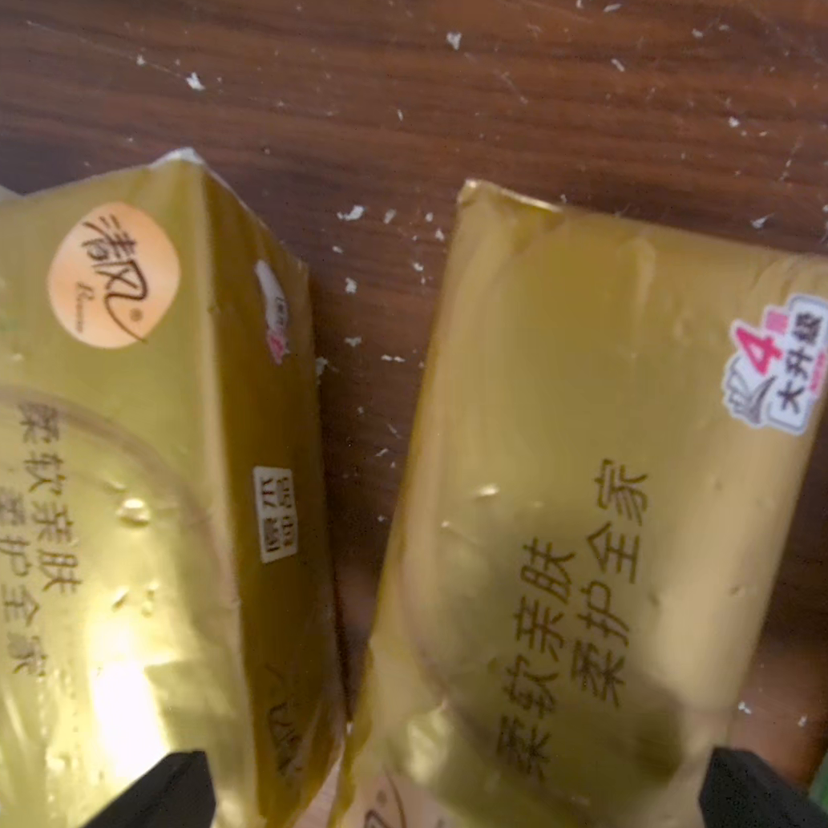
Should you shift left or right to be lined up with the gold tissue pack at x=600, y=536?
Right.

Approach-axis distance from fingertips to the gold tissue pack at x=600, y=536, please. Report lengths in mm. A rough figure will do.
28 millimetres.

